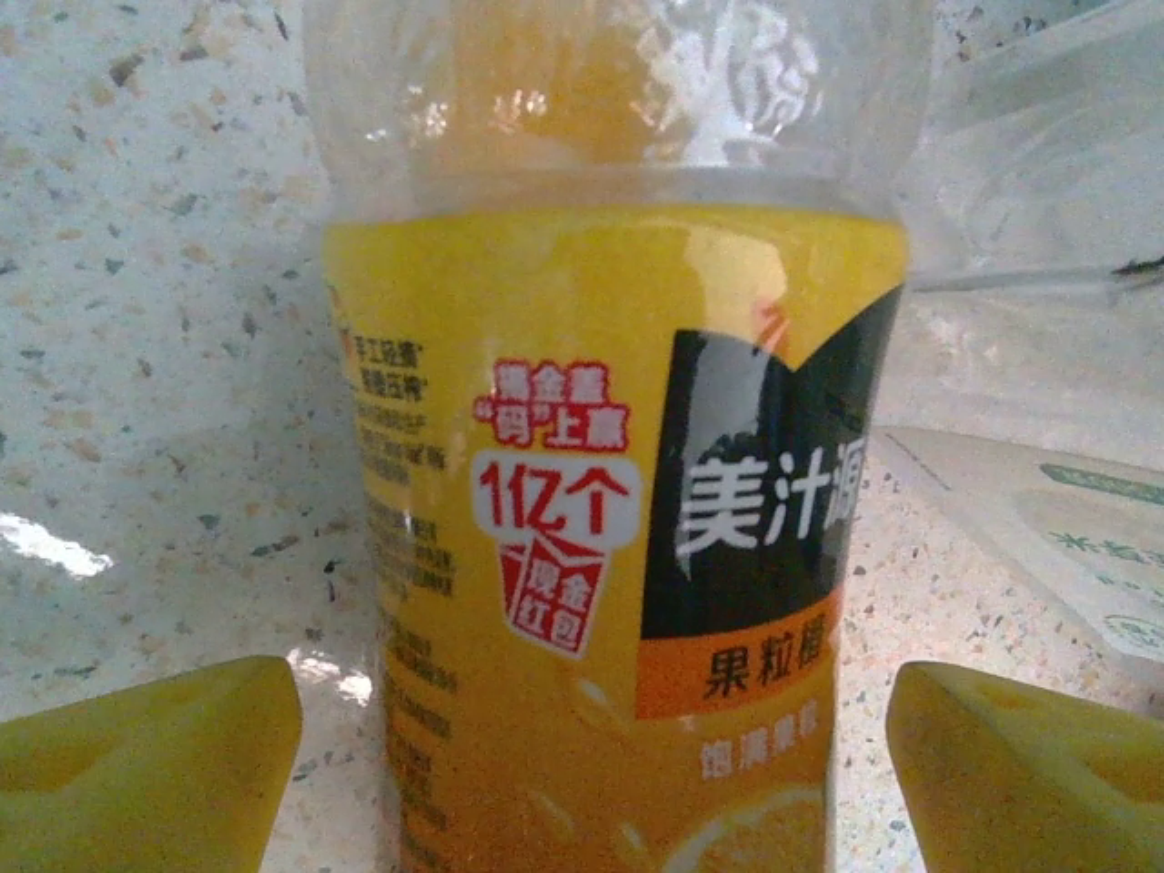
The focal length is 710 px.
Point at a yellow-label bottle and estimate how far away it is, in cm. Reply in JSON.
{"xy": [612, 337], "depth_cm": 5.5}
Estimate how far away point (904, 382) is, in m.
0.115
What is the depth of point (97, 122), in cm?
9.2
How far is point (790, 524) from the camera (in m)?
0.064
